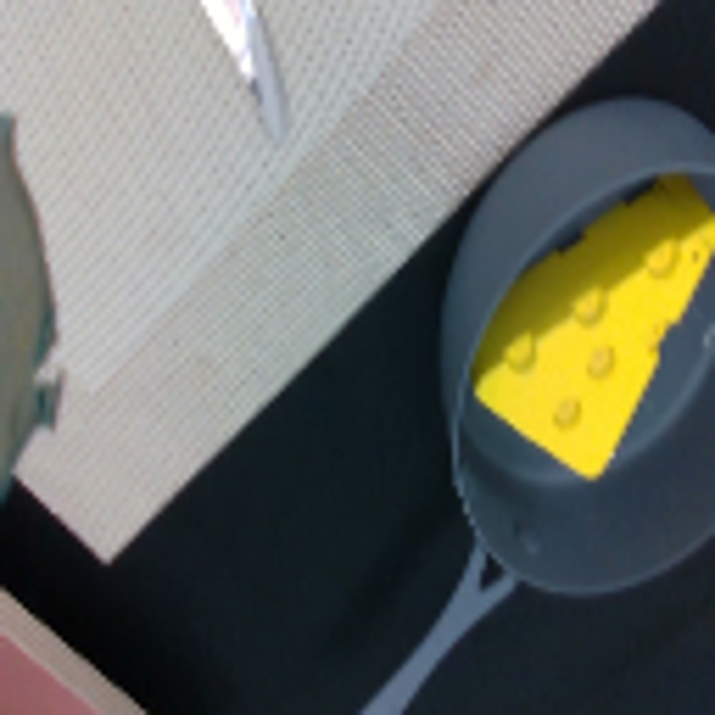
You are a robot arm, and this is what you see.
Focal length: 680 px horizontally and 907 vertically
Input: Along the viewing direction, how far away is the cheese wedge near (594, 343) (centimeters)?
Output: 21.9 cm.
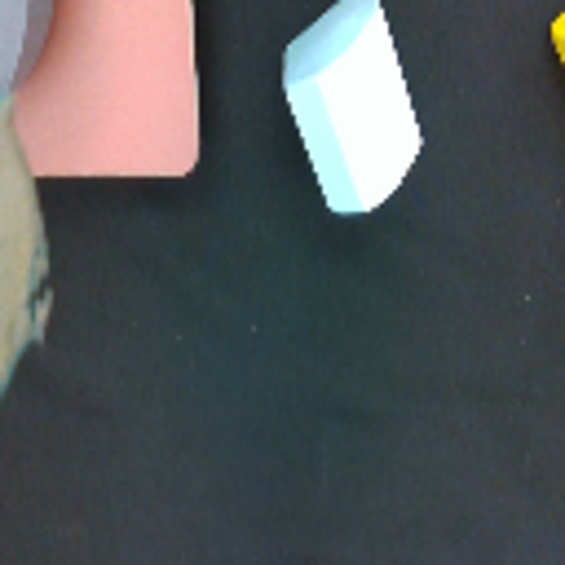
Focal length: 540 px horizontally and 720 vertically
Input: Along the viewing direction, how far away is the white-blue milk carton near (350, 108) (centimeters)?
Output: 23.3 cm.
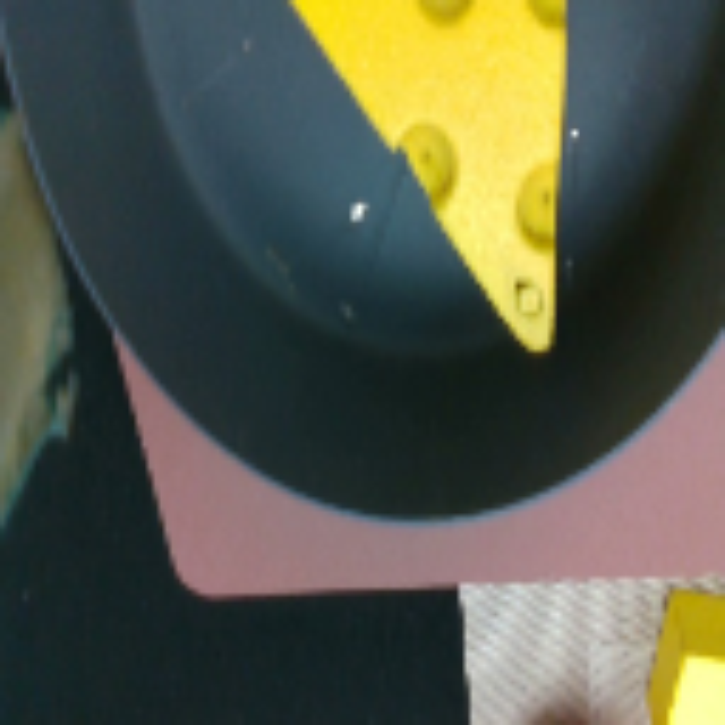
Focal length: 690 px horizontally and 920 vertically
Input: Along the viewing direction, how far away is the surface at (235, 104) (centimeters)?
Output: 13.4 cm.
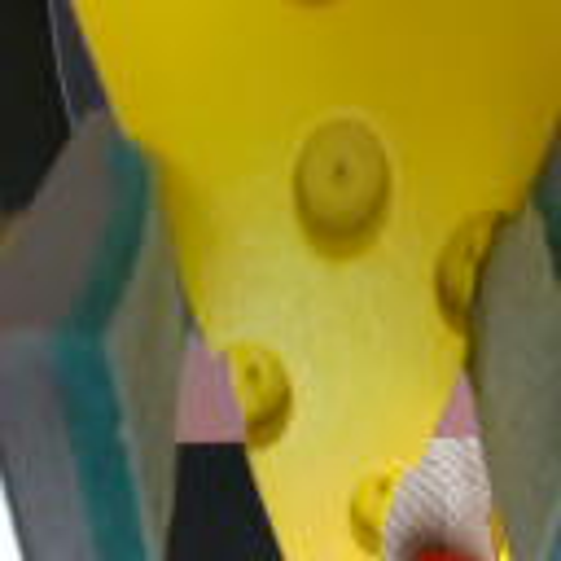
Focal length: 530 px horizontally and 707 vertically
Input: Along the viewing direction, how far away is the holed yellow cheese wedge near (330, 221) (centimeters)?
Output: 7.2 cm.
